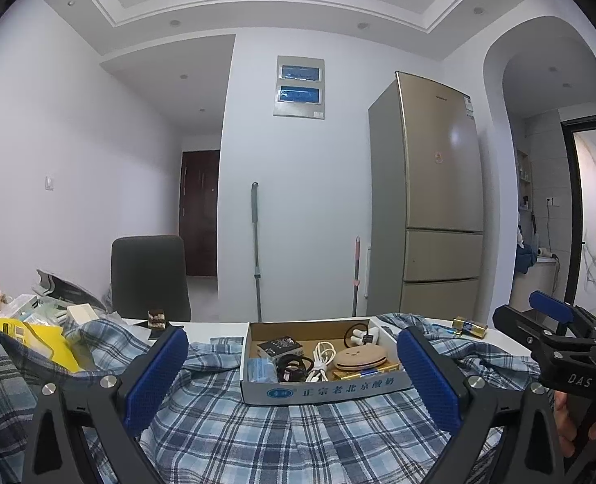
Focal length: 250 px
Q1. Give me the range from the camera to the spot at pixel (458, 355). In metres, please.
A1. The depth is 0.325 m.

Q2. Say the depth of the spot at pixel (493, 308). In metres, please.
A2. It's about 1.255 m away.

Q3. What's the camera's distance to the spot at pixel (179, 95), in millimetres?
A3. The camera is 2380 mm from the spot at pixel (179, 95).

